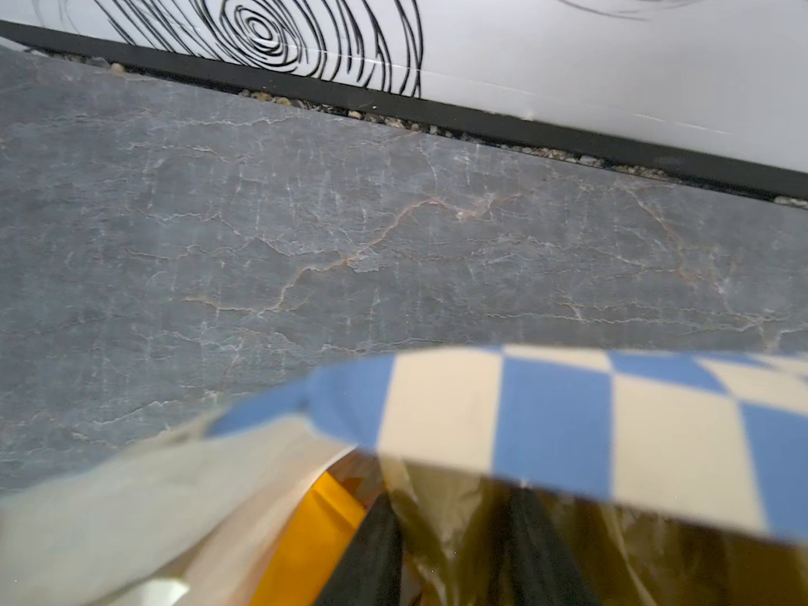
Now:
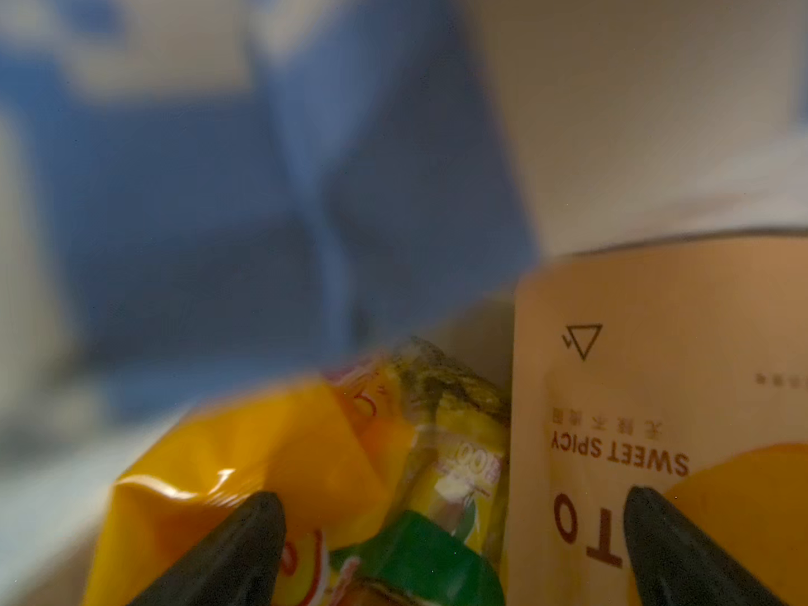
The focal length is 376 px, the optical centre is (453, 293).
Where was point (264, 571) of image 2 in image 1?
on the gripper
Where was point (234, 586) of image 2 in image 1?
on the gripper
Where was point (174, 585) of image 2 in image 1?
on the gripper
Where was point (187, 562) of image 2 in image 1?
on the gripper
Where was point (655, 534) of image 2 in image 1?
on the gripper
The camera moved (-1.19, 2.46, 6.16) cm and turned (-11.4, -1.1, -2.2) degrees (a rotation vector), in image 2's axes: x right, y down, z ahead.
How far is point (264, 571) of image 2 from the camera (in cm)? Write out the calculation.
Same point in image 1: it moves with the camera, so can't triangulate
Estimated depth ≈ 8.4 cm
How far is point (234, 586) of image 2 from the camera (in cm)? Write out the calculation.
Same point in image 1: it moves with the camera, so can't triangulate
Estimated depth ≈ 7.4 cm
